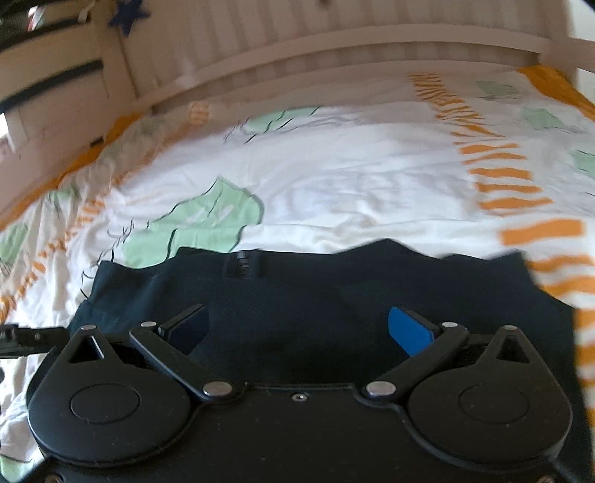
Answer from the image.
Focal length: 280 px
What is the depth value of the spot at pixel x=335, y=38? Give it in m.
Depth: 0.768m.
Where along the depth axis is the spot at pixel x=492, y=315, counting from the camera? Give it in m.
0.145m from the camera.
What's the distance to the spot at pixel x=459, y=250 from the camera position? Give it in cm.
It's 21.4cm away.
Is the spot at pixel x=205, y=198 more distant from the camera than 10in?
yes
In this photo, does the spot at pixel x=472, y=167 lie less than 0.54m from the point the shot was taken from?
yes
